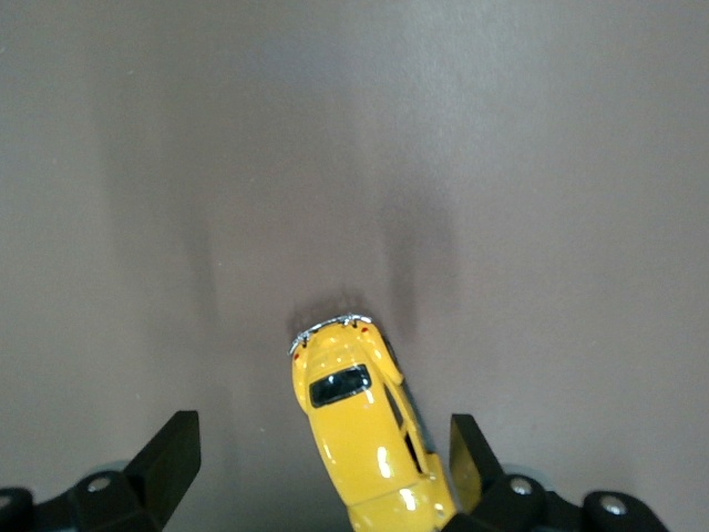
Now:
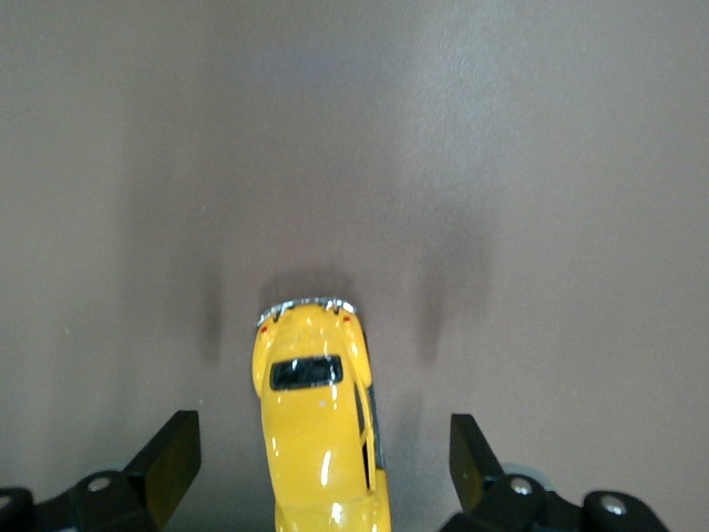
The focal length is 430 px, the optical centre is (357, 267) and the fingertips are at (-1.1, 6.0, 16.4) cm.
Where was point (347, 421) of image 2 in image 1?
[383, 420]
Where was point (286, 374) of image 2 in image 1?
[325, 389]
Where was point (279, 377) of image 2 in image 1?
[319, 394]
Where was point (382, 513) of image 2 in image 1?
[441, 492]
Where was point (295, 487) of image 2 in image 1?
[356, 486]
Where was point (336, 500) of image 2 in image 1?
[394, 490]
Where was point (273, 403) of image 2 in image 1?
[318, 419]
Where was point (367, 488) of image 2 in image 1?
[419, 473]
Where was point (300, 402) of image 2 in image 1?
[341, 412]
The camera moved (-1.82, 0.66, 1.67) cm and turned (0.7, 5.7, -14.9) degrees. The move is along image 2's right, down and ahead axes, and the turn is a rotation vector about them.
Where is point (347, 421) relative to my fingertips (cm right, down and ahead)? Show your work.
Match in image 1: (383, 420)
Lens distortion: small
With the camera's turn undone = (383, 420) rotated by (-0.7, -5.7, 14.9) degrees = (299, 422)
Parallax in x = 299 - 347 = -48 px
Pixels from centre = 299 - 357 = -58 px
Depth = (focal length * move right - pixels from centre * move ahead) / parallax = (430 * (-1.82) - (-58) * 1.67) / (-48) = (-782.6 - (-96.86)) / (-48) = -685.74 / (-48) = 14.3 cm
Right of the camera = (x - centre x) * depth / focal length = (347 - 357) * 14.3 / 430 = -0.3 cm
Down from the camera = (y - centre y) * depth / focal length = (421 - 267) * 14.3 / 430 = 5.1 cm
From the fingertips = (right, down, depth) - fingertips = (-0.3, 5.1, 14.3) - (-1.1, 6.0, 16.4) = (0.8, -0.9, -2.1) cm
Between the fingers? maybe
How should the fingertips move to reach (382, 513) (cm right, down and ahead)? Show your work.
Match in image 1: (441, 492)
Lens distortion: small
With the camera's turn undone = (441, 492) rotated by (-0.7, -5.7, 14.9) degrees = (337, 505)
Parallax in x = 337 - 382 = -45 px
Pixels from centre = 337 - 357 = -20 px
Depth = (focal length * move right - pixels from centre * move ahead) / parallax = (430 * (-1.82) - (-20) * 1.67) / (-45) = (-782.6 - (-33.4)) / (-45) = -749.2 / (-45) = 16.6 cm
Right of the camera = (x - centre x) * depth / focal length = (382 - 357) * 16.6 / 430 = 1.0 cm
Down from the camera = (y - centre y) * depth / focal length = (513 - 267) * 16.6 / 430 = 9.5 cm
From the fingertips = (right, down, depth) - fingertips = (1.0, 9.5, 16.6) - (-1.1, 6.0, 16.4) = (2.1, 3.5, 0.2) cm
Between the fingers? no
